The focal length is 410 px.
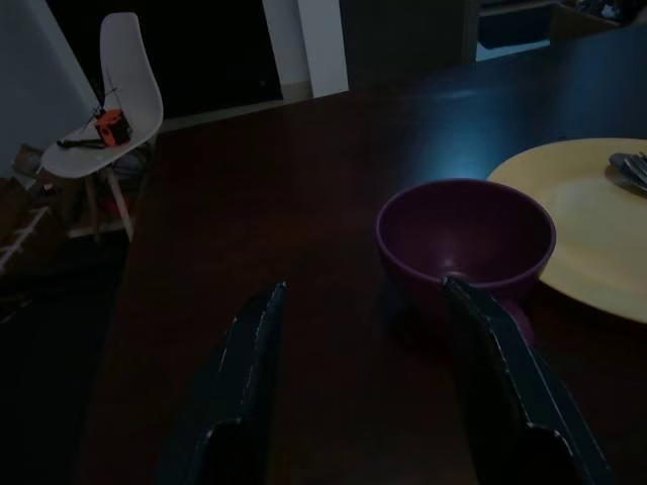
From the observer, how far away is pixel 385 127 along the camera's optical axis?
0.480 meters

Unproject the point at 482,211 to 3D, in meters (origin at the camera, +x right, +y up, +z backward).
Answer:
(0.100, 0.019, -0.267)

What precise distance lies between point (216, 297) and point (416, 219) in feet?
0.511

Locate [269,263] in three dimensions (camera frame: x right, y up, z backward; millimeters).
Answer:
(-47, -18, -324)

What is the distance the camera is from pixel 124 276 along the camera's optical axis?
0.342 metres

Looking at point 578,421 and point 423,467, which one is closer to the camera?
point 578,421

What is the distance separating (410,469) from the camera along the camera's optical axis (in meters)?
0.196

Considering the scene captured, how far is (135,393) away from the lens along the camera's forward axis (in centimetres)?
25.4

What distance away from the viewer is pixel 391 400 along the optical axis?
22.2 cm

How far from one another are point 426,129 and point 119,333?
0.366 m

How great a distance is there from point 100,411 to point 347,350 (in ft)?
0.512

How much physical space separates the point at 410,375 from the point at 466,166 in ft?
0.775

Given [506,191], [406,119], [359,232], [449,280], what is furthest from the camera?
[406,119]

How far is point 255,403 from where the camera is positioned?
0.226ft

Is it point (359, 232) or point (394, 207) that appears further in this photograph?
point (359, 232)

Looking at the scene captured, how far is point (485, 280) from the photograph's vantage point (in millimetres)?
266

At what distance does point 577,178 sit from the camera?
34.8cm

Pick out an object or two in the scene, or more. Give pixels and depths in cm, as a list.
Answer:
- cup (465,231): 27.6 cm
